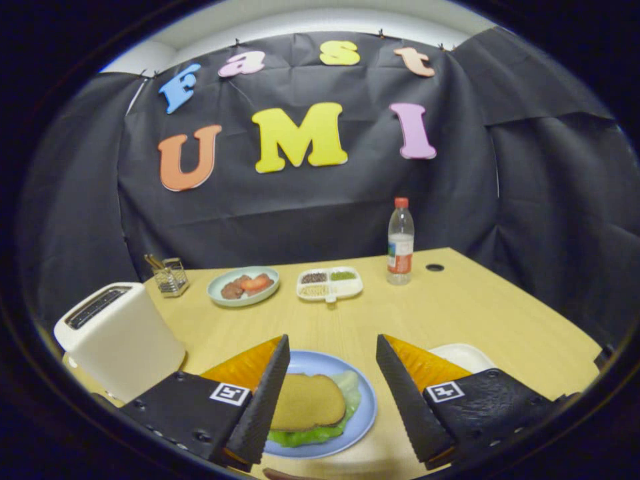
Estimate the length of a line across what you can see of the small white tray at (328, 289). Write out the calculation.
Physical size: about 15.8 cm
Edge pixels: (296, 288), (362, 282)
Size in pixels = sqrt((362 - 296)^2 + (288 - 282)^2) = 66 px
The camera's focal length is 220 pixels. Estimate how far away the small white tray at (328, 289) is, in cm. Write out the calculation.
Depth = focal length * physical size / size in pixels = 220 * 15.8 / 66 = 52.7 cm
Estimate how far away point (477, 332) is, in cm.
28.3
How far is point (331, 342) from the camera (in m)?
0.321
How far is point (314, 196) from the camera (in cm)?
77.0
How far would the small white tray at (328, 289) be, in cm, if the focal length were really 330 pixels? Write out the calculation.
Depth = focal length * physical size / size in pixels = 330 * 15.8 / 66 = 79.0 cm
